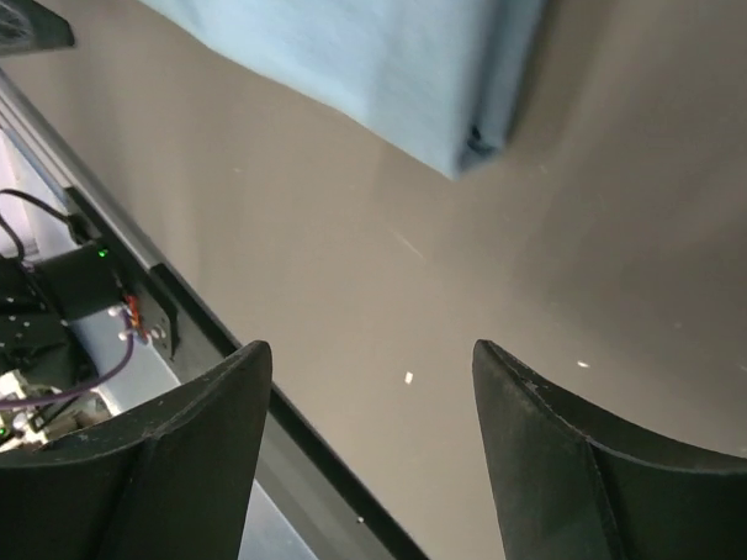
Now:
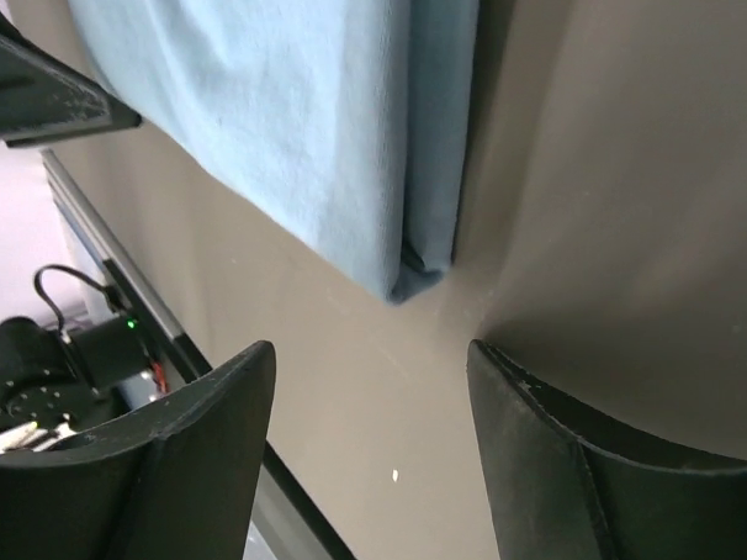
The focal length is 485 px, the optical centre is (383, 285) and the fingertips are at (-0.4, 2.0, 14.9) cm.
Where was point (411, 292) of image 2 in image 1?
[467, 165]
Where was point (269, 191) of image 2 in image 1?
[320, 61]
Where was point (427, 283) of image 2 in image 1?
[481, 158]
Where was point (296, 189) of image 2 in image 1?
[356, 53]
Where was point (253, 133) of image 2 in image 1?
out of view
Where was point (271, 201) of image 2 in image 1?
[322, 72]
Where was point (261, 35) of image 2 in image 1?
out of view
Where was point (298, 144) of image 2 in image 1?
[364, 4]
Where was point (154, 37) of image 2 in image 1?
out of view
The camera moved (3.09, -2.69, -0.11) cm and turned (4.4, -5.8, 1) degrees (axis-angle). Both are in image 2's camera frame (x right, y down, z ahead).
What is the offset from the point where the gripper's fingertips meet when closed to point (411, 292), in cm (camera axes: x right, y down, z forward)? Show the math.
Match in image 1: (467, 165)
Lens distortion: small
Without the rotation = (467, 165) rotated by (-4.4, 5.8, -1) degrees = (515, 200)
Disparity in x = 515 - 411 = 104 px
Pixels from centre = 515 - 383 = 132 px
Depth = (focal length × move right - pixels from centre × move ahead) / disparity = (485 × 3.09 - 132 × (-0.11)) / 104 = (1498.65 - (-14.52)) / 104 = 1513.17 / 104 = 14.5 cm
Right of the camera = (x - centre x) × depth / focal length = (411 - 383) × 14.5 / 485 = 0.8 cm
Down from the camera = (y - centre y) × depth / focal length = (292 - 285) × 14.5 / 485 = 0.2 cm
Offset = (right, down, depth) - fingertips = (0.8, 0.2, 14.5) - (-0.4, 2.0, 14.9) = (1.2, -1.8, -0.4) cm
Between the fingers? maybe
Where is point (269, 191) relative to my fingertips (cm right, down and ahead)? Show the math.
Match in image 1: (320, 61)
Lens distortion: small
Without the rotation = (320, 61) rotated by (-4.4, 5.8, -1) degrees = (367, 107)
Disparity in x = 367 - 269 = 98 px
Pixels from centre = 367 - 383 = -16 px
Depth = (focal length × move right - pixels from centre × move ahead) / disparity = (485 × 3.09 - (-16) × (-0.11)) / 98 = (1498.65 - 1.76) / 98 = 1496.89 / 98 = 15.3 cm
Right of the camera = (x - centre x) × depth / focal length = (269 - 383) × 15.3 / 485 = -3.6 cm
Down from the camera = (y - centre y) × depth / focal length = (191 - 285) × 15.3 / 485 = -3.0 cm
Offset = (right, down, depth) - fingertips = (-3.6, -3.0, 15.3) - (-0.4, 2.0, 14.9) = (-3.2, -5.0, 0.4) cm
Between the fingers? no
